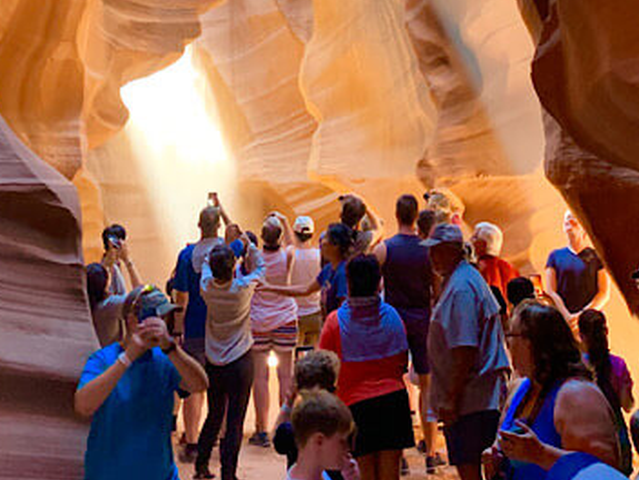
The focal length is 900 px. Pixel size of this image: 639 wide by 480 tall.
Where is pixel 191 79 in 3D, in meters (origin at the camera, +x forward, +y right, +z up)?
(19.33, -2.74, 3.43)

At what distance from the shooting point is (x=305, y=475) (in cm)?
224

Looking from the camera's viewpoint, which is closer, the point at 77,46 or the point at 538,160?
the point at 77,46

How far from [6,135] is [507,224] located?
7.52m

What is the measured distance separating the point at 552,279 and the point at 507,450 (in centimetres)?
314

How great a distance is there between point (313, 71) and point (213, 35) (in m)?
4.51

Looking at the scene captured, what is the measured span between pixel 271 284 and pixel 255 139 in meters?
10.8

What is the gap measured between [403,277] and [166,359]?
8.21 ft

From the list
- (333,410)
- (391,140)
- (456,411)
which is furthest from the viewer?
(391,140)

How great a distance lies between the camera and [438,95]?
10197 millimetres

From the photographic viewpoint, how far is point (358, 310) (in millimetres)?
3872

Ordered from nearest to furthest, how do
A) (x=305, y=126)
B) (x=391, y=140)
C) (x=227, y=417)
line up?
(x=227, y=417) → (x=391, y=140) → (x=305, y=126)

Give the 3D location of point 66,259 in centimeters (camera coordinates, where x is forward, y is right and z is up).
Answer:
(295, -83, -6)

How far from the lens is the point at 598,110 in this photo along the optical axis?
288cm

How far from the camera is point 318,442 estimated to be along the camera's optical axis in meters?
2.26

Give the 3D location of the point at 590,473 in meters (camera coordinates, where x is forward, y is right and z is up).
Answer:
(1.50, 0.46, -0.40)

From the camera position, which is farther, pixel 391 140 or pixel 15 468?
pixel 391 140

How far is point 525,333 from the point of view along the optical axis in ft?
8.42

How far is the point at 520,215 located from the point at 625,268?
188 inches

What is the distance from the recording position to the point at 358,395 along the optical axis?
3.84 metres

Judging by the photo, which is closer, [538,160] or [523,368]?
[523,368]

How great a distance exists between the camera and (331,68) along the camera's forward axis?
515 inches

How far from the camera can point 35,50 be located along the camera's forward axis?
22.5ft
